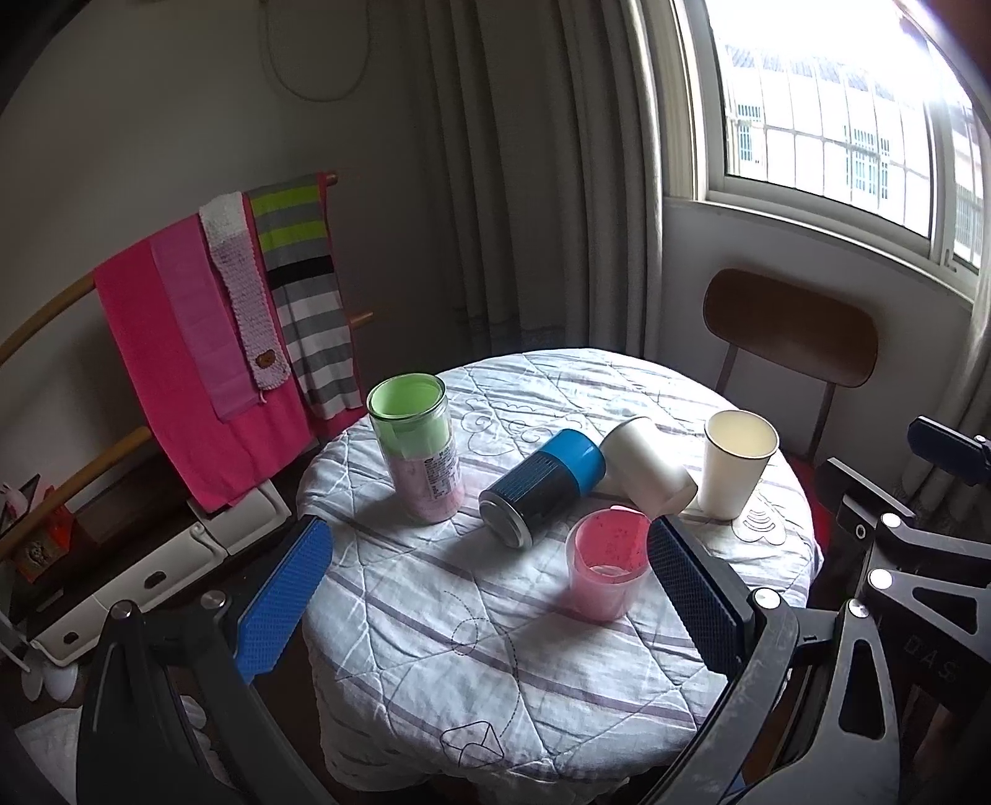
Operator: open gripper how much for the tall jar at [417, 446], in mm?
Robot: Close to 61 mm.
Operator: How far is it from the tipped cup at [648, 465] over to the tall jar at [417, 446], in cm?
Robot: I get 19.3 cm.
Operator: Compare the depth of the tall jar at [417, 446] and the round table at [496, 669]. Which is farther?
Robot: The tall jar lies farther out.
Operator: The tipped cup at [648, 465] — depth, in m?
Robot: Looks like 0.303 m.
